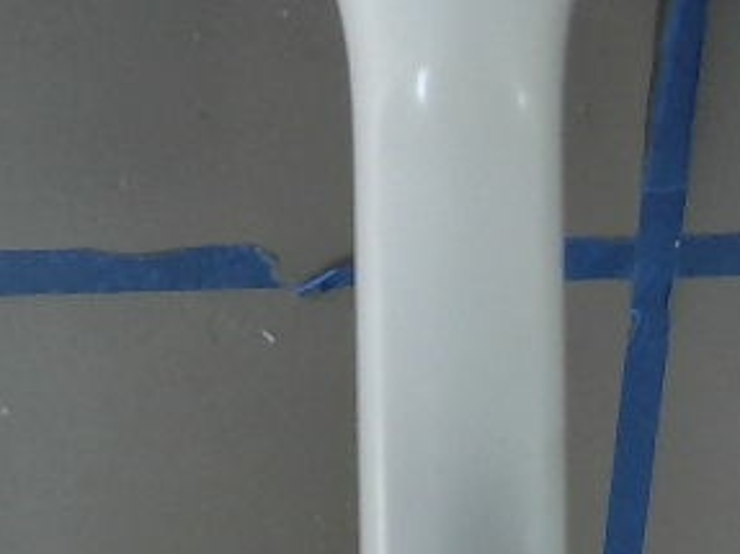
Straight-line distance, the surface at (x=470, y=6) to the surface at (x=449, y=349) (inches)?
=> It comes to 1.3 inches.
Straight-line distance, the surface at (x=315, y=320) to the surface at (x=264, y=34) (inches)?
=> It comes to 2.3 inches.
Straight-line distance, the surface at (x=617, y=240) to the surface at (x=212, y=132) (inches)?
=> It comes to 3.4 inches.
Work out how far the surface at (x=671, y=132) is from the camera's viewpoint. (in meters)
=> It's 0.242 meters away.
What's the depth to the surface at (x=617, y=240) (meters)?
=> 0.249 meters from the camera.
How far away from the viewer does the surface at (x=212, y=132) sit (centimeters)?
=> That's 23.7 centimeters.
